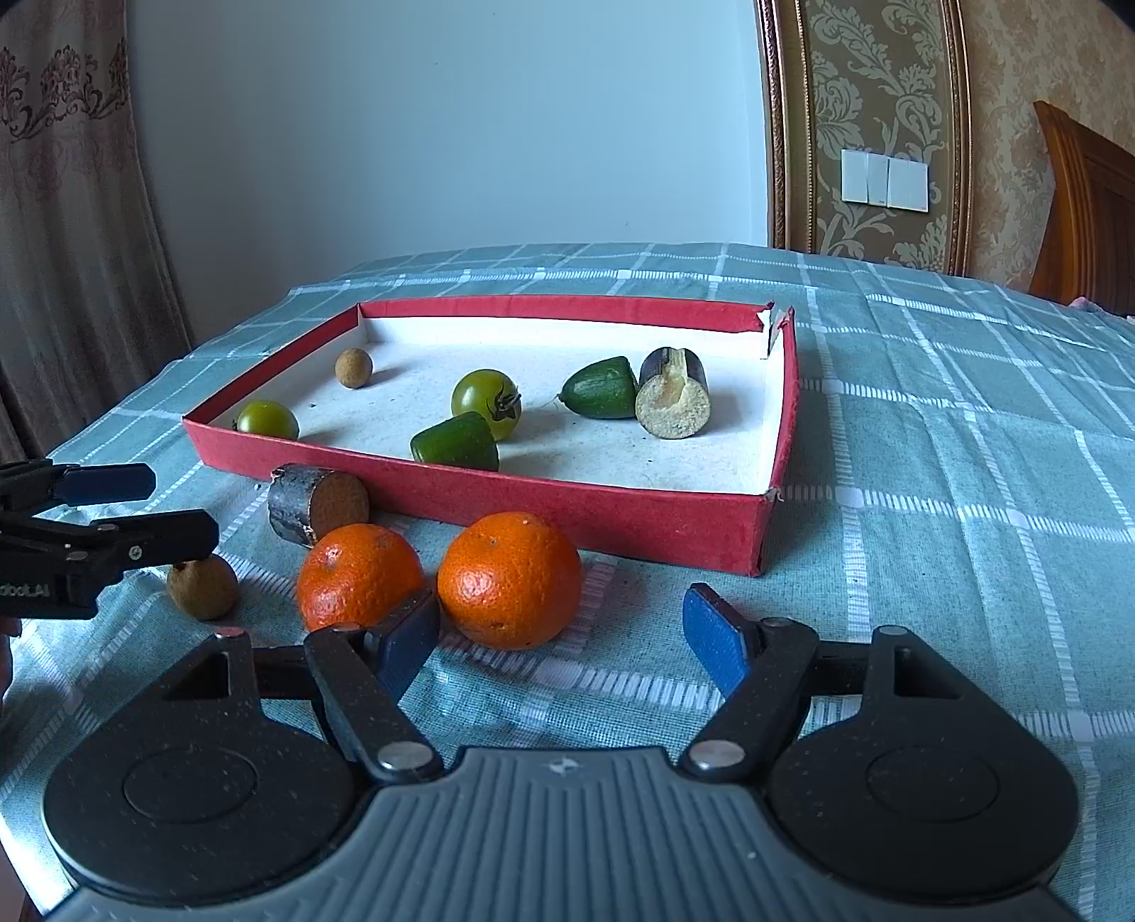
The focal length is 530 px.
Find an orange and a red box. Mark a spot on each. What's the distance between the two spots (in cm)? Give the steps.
Orange: pixel (510, 577), depth ≈ 14.3 cm
Red box: pixel (715, 530), depth ≈ 16.5 cm
Gap across the image ≈ 6.4 cm
Depth gap = 16.5 - 14.3 = 2.2 cm
Straight-line distance = sqrt(gap across the image^2 + depth gap^2) = sqrt(6.4^2 + 2.2^2) = 6.8 cm
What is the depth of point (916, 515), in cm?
18.5
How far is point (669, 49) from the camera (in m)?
0.647
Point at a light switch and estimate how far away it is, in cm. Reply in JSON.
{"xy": [853, 161], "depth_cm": 64.9}
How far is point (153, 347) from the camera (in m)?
0.902
